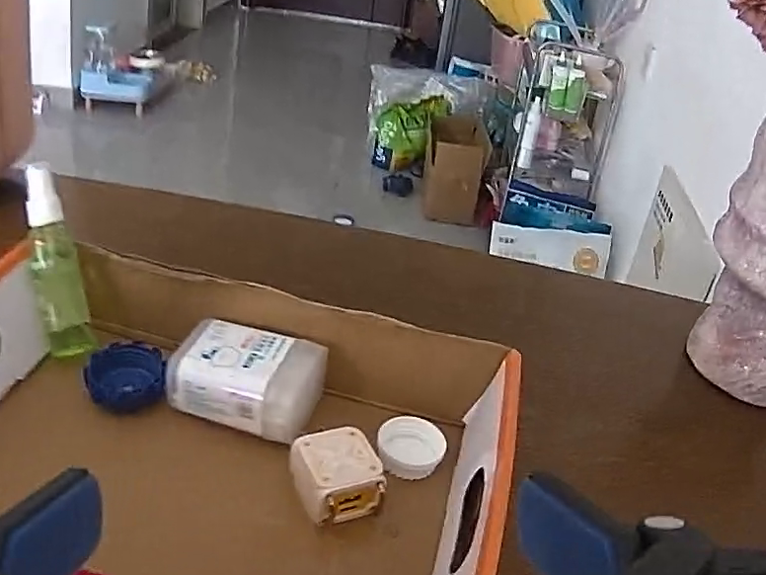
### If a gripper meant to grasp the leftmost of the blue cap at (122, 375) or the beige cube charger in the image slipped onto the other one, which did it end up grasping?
The beige cube charger

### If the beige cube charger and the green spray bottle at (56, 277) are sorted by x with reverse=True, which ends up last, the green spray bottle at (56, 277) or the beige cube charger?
The green spray bottle

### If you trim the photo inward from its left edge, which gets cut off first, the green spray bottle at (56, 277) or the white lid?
The green spray bottle

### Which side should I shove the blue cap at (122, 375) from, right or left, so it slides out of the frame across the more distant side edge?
Left

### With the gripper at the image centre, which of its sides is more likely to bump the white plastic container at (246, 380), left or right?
Left

